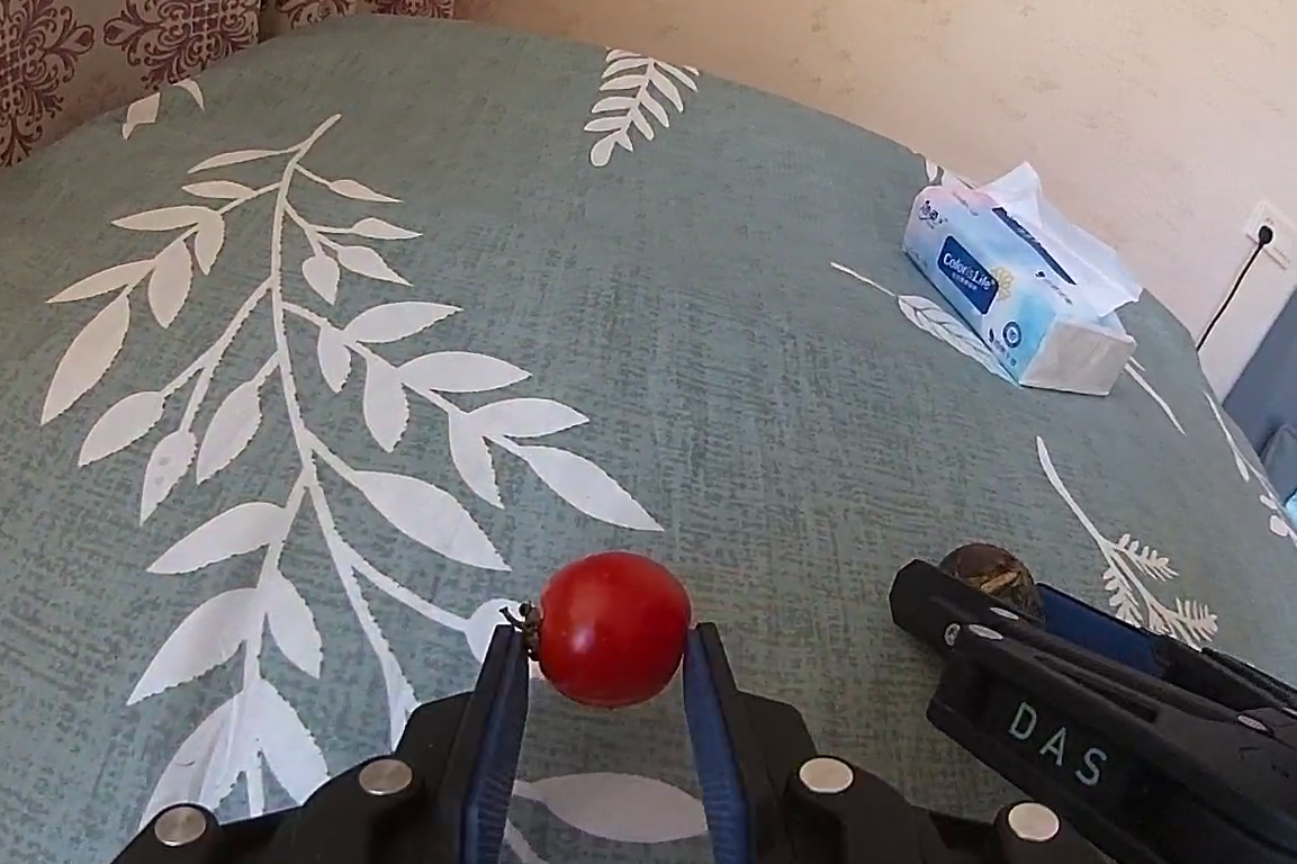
Query: Does the red tomato stretch wider than 5 centimetres? (yes/no)
Result: No.
Query: Any idea how far the red tomato seen at (609, 627) is from the tissue box seen at (1015, 291) in cm? Just the number.
Result: 28.4
Query: which is nearer, the tissue box or the red tomato
Result: red tomato
